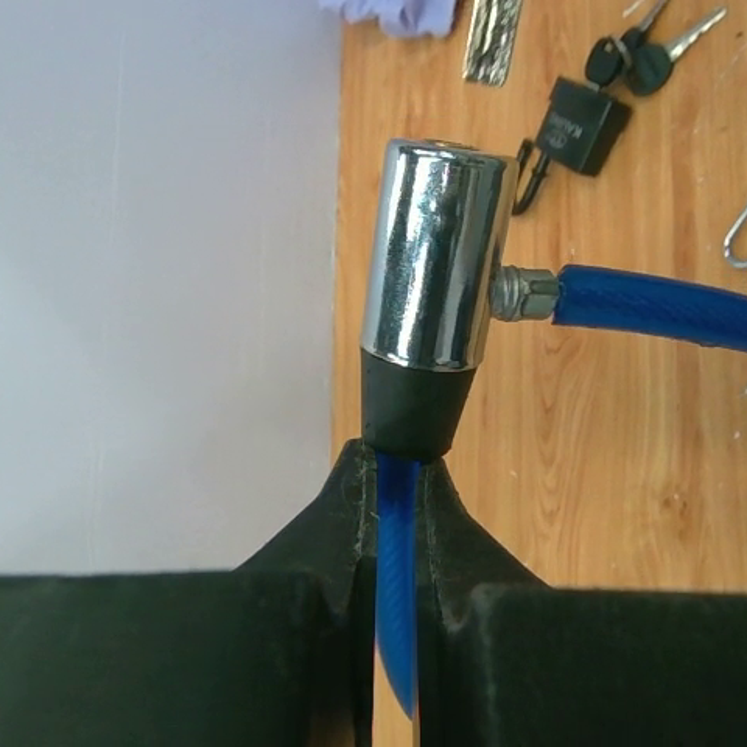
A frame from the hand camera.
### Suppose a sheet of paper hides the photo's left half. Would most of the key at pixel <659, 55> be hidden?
No.

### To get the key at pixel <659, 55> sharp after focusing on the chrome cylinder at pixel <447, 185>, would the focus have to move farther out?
Yes.

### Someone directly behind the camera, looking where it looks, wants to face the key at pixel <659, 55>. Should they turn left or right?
Right.

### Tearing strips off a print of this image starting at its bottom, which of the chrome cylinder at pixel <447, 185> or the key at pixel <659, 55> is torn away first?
The chrome cylinder.

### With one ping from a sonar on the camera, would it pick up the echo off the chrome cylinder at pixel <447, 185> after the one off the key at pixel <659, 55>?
No.

